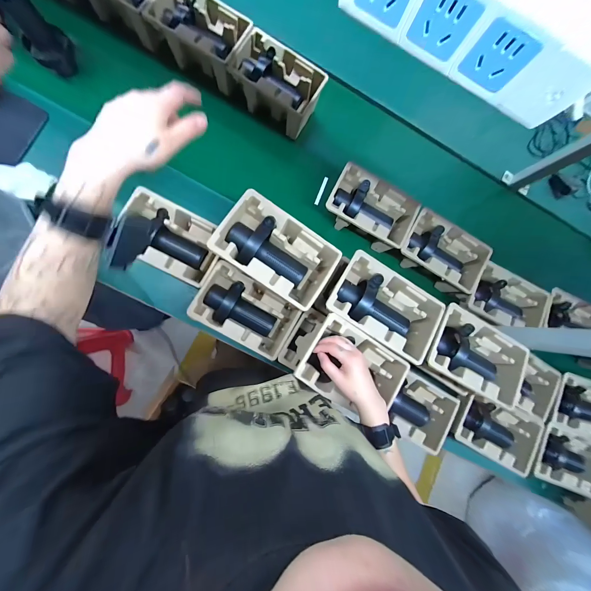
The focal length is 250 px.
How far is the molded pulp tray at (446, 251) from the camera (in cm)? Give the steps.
Edge pixels: (408, 232), (481, 276)
Physical size ≈ 23.3 cm
Apparent size = √((481 - 408)² + (276 - 232)²) = 85 px
Depth = focal length × physical size / apparent size = 250 × 23.3 / 85 = 68.5 cm
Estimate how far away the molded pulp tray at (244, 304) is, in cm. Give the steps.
Edge pixels: (200, 286), (290, 335)
Physical size ≈ 25.0 cm
Apparent size = √((290 - 200)² + (335 - 286)²) = 102 px
Depth = focal length × physical size / apparent size = 250 × 25.0 / 102 = 61.3 cm
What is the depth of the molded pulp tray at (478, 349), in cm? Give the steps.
Edge pixels: (437, 333), (523, 381)
Physical size ≈ 21.4 cm
Apparent size = √((523 - 437)² + (381 - 333)²) = 98 px
Depth = focal length × physical size / apparent size = 250 × 21.4 / 98 = 54.6 cm
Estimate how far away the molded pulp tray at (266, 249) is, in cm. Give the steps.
Edge pixels: (224, 217), (324, 287)
Physical size ≈ 25.4 cm
Apparent size = √((324 - 224)² + (287 - 217)²) = 122 px
Depth = focal length × physical size / apparent size = 250 × 25.4 / 122 = 52.0 cm
